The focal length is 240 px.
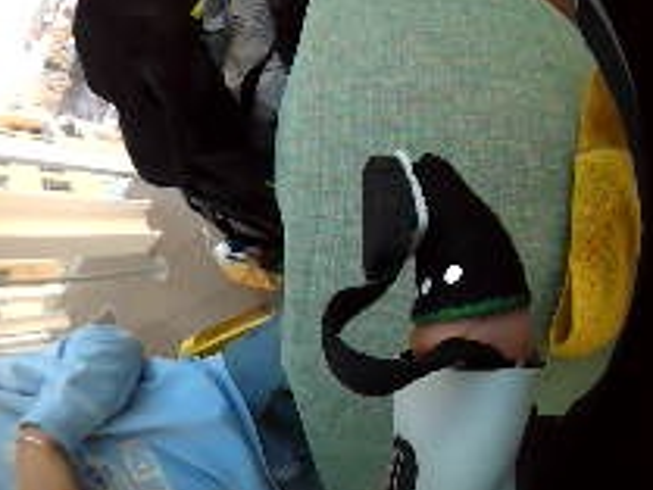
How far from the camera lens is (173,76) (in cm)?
24.4

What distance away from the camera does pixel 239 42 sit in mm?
268

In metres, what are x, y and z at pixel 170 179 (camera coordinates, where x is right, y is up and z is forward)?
(-0.321, 0.134, 0.421)

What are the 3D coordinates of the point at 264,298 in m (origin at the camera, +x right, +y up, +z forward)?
(-0.268, -0.246, 1.080)

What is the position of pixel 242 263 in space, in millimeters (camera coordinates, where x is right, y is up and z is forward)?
(-335, -83, 956)

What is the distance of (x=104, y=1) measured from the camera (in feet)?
0.366

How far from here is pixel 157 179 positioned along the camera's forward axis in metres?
0.415

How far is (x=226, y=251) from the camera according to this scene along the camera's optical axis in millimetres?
786

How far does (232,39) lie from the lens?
0.264m

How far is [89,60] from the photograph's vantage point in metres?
0.164

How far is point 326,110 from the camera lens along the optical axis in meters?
0.143

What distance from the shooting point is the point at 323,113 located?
14.5 cm
